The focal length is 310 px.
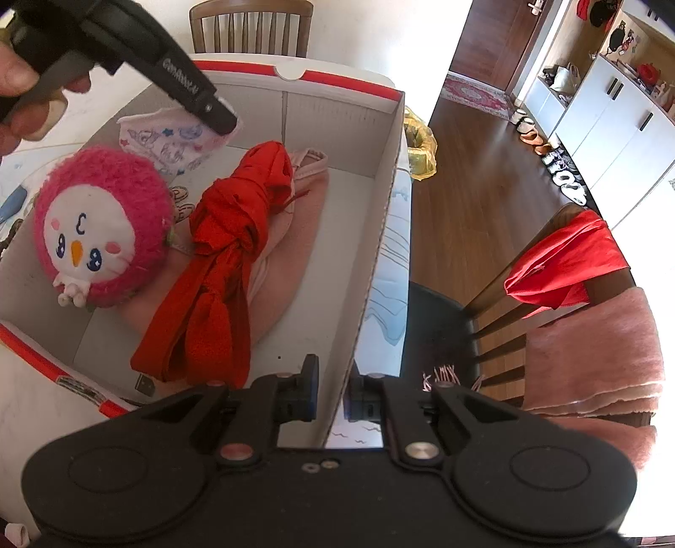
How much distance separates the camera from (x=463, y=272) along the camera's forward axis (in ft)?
3.905

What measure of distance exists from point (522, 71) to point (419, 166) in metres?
2.138

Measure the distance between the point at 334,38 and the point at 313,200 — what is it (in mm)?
1077

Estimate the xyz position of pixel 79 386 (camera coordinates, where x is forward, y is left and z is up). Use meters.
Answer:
(0.103, 0.113, -0.044)

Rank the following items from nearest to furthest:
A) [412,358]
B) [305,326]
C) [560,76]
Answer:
[305,326] < [412,358] < [560,76]

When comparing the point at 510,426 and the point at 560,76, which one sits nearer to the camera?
the point at 510,426

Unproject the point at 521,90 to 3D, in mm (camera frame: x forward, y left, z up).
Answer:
(2014, -1708, 1770)

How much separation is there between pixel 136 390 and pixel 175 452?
179 mm

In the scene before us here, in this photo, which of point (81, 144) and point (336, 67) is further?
point (336, 67)

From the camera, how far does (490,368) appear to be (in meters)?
0.692

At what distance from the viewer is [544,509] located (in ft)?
0.107

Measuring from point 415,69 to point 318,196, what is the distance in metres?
1.111

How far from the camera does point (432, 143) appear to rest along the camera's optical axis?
3.911ft

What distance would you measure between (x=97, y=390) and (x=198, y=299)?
0.218 ft

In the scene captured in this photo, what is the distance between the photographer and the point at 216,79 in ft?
0.766

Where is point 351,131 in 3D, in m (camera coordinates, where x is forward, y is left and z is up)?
(0.263, -0.020, 0.143)

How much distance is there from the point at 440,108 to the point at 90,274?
7.517 ft

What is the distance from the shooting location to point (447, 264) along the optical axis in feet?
3.931

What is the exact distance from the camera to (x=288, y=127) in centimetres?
27.5

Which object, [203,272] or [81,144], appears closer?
[203,272]

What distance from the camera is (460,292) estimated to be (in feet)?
3.748

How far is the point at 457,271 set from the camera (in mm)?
1189

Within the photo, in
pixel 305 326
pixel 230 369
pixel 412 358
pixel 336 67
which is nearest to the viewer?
pixel 230 369
